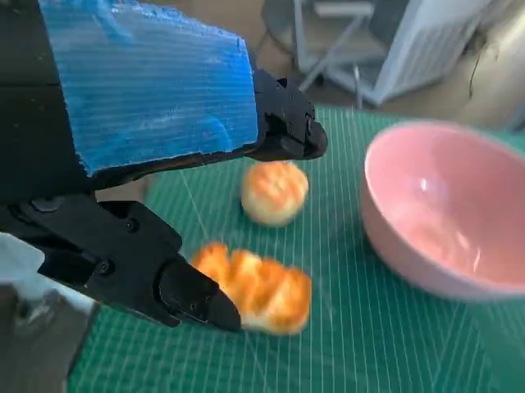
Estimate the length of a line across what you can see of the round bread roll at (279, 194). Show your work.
Real size ≈ 7.3 cm
Endpoints: (241, 194), (308, 194)
Size in pixels = 308 − 241 = 67 px
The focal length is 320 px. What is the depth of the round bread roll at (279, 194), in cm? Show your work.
Depth = focal length × real size ÷ size in pixels = 320 × 7.3 ÷ 67 = 34.9 cm
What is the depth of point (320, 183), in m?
0.406
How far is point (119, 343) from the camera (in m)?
0.268
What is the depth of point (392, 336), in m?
0.295
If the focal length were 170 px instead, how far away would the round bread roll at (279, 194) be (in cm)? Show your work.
Depth = focal length × real size ÷ size in pixels = 170 × 7.3 ÷ 67 = 18.5 cm
